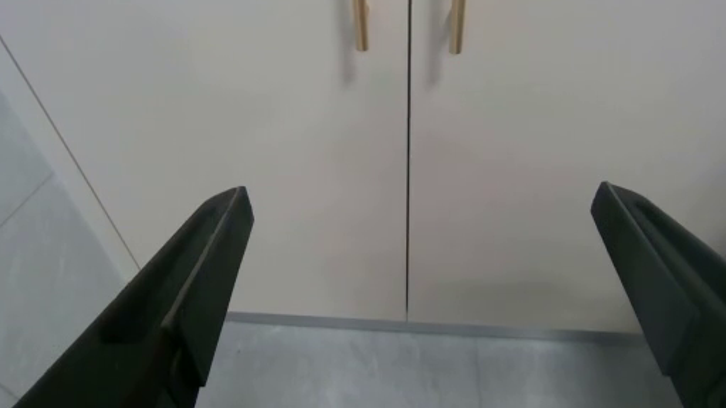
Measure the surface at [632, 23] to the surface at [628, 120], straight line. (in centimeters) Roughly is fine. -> 10 centimeters
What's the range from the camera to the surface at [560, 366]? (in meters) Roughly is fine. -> 0.79 meters
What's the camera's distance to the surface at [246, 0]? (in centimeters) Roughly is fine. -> 40 centimeters
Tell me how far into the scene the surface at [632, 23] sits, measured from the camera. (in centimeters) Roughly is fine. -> 38 centimeters
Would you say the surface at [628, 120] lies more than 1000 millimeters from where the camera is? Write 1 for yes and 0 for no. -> 0
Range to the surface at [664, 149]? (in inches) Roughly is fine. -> 18 inches
